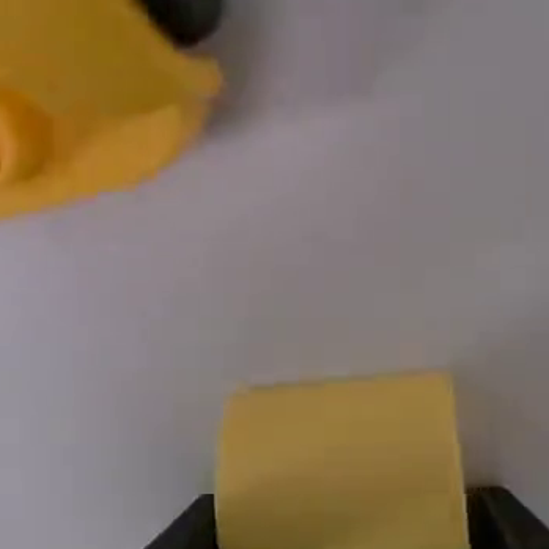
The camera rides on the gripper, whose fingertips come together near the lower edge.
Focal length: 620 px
Input: What planar move lines the claw up with the yellow block at (342, 466), no forward motion?
Output: 0.2 cm to the left, 2.1 cm up.
Input: Distance of the yellow block at (342, 466) from the lens?
Output: 7.6 cm.
